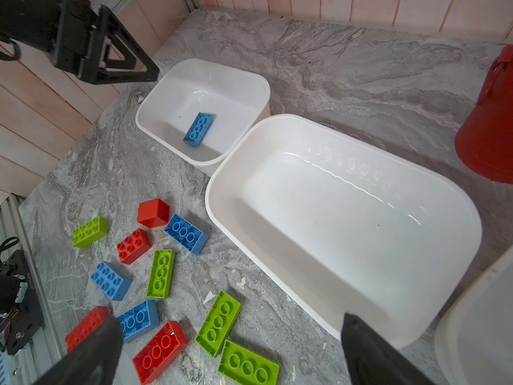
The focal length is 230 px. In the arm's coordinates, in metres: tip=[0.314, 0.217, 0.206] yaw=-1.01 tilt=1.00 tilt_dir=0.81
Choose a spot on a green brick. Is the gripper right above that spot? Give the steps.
Green brick: at (222, 316)
Spot straight below the gripper: (296, 331)
Offset right in the image: about -0.087 m
Offset up in the image: about 0.014 m
Image right, in the arm's axes = (cos(yaw), sin(yaw)) = (cos(-1.01), sin(-1.01)) = (0.532, -0.847)
Image up, in the arm's axes = (-sin(yaw), cos(yaw)) = (0.847, 0.532)
Move = offset right * image right + offset up * image up = -0.087 * (0.532, -0.847) + 0.014 * (0.847, 0.532) = (-0.034, 0.081) m
Goal = tip + move = (0.314, 0.217) + (-0.034, 0.081) = (0.280, 0.298) m
Distance to move = sqrt((-0.034)^2 + 0.081^2) = 0.088 m
Lined up (within 0.02 m)? 0.088 >= 0.02, so no
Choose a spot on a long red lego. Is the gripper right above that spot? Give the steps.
Long red lego: at (165, 345)
Spot straight below the gripper: (296, 331)
Offset right in the image: about -0.159 m
Offset up in the image: about -0.017 m
Image right, in the arm's axes = (cos(yaw), sin(yaw)) = (cos(-1.01), sin(-1.01)) = (0.532, -0.847)
Image up, in the arm's axes = (-sin(yaw), cos(yaw)) = (0.847, 0.532)
Move = offset right * image right + offset up * image up = -0.159 * (0.532, -0.847) + (-0.017) * (0.847, 0.532) = (-0.099, 0.126) m
Goal = tip + move = (0.314, 0.217) + (-0.099, 0.126) = (0.215, 0.343) m
Distance to move = sqrt((-0.099)^2 + 0.126^2) = 0.160 m
Lined up (within 0.02 m)? 0.160 >= 0.02, so no
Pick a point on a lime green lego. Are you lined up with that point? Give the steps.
Lime green lego: at (93, 230)
Spot straight below the gripper: (296, 331)
Offset right in the image: about -0.341 m
Offset up in the image: about 0.147 m
Image right, in the arm's axes = (cos(yaw), sin(yaw)) = (cos(-1.01), sin(-1.01)) = (0.532, -0.847)
Image up, in the arm's axes = (-sin(yaw), cos(yaw)) = (0.847, 0.532)
Move = offset right * image right + offset up * image up = -0.341 * (0.532, -0.847) + 0.147 * (0.847, 0.532) = (-0.057, 0.367) m
Goal = tip + move = (0.314, 0.217) + (-0.057, 0.367) = (0.257, 0.584) m
Distance to move = sqrt((-0.057)^2 + 0.367^2) = 0.371 m
Lined up (within 0.02 m)? 0.371 >= 0.02, so no
